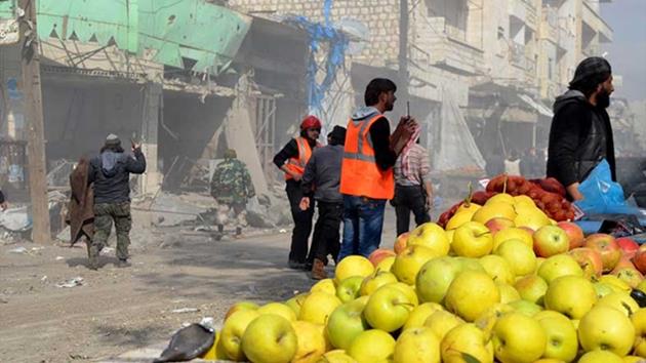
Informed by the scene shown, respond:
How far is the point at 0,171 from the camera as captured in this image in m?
16.5

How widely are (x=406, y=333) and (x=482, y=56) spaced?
35.2m

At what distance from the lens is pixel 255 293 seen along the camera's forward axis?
8.49m

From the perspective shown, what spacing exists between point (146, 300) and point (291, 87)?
16.9m

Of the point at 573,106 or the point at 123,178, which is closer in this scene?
the point at 573,106

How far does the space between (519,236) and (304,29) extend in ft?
64.2

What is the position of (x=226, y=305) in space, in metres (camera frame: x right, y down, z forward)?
(-0.89, 1.14, 7.89)

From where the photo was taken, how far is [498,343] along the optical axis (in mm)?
2812

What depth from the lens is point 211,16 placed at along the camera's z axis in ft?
66.6

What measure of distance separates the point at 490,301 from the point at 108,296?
644 cm

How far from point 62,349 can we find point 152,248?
24.1ft

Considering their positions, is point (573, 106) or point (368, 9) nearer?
point (573, 106)

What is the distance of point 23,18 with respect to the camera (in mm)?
12844

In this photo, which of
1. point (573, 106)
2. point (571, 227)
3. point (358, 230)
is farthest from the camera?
point (358, 230)

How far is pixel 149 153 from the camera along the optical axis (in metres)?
19.2

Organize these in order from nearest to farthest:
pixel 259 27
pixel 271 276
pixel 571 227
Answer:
pixel 571 227, pixel 271 276, pixel 259 27

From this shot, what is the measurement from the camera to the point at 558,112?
19.0ft

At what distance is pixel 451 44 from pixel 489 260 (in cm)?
2964

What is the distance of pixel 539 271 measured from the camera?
11.4ft

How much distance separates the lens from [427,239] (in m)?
3.73

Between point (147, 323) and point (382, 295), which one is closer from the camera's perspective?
point (382, 295)

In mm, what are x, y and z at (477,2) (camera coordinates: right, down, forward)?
(6845, -7936, 38062)

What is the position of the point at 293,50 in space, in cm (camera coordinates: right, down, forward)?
(-83, -373, 2448)
